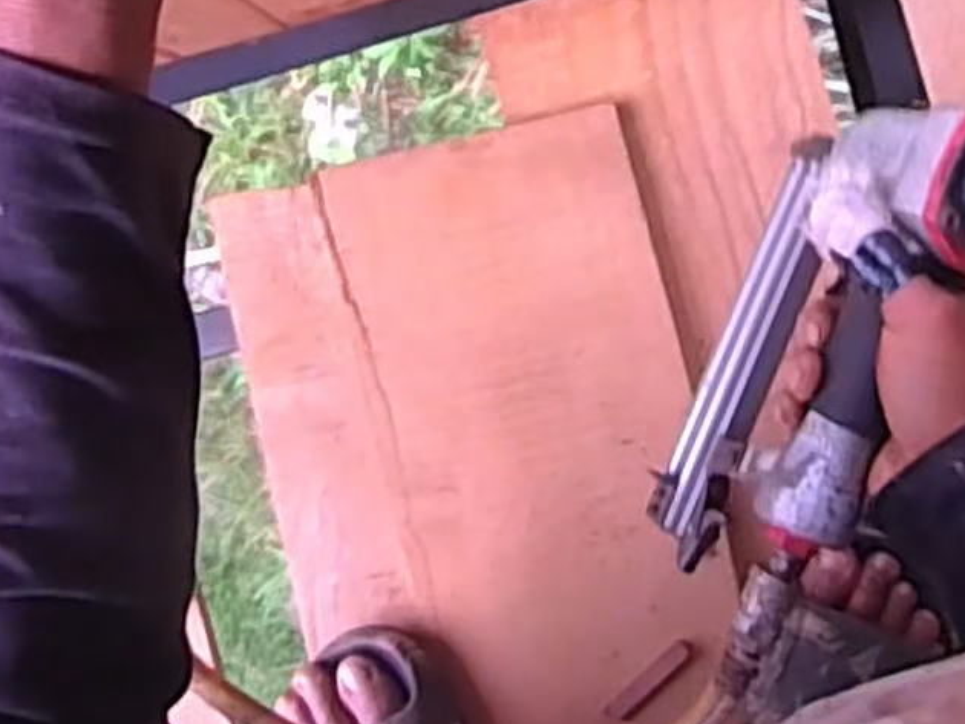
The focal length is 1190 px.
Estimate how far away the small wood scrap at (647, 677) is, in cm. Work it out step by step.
Edges: (610, 719), (693, 642)
True span ≈ 6.8 cm
Span in the image = sqrt((693 - 610)^2 + (719 - 642)^2) = 113 px
Depth = focal length * true span / span in the image = 1190 * 6.8 / 113 = 71.6 cm
